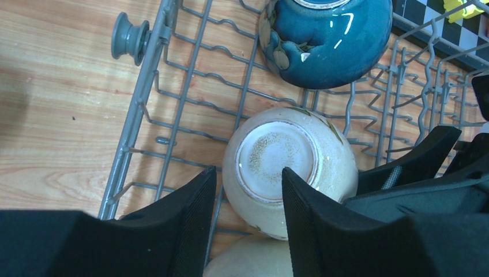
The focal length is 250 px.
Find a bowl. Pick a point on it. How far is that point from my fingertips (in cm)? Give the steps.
Where the fingertips would meet: at (247, 172), depth ≈ 14.9 cm
Bowl: at (288, 137), depth ≈ 17.4 cm
Ahead = object depth - fingertip depth = 17.4 - 14.9 = 2.5 cm
Right of the fingertips ≈ 2.8 cm
Down from the fingertips ≈ -2.1 cm
Total distance = √(ahead² + right² + down²) = √(2.5² + 2.8² + (-2.1)²) = 4.3 cm
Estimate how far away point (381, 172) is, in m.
0.206
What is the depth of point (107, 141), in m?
0.218
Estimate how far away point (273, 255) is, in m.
0.190
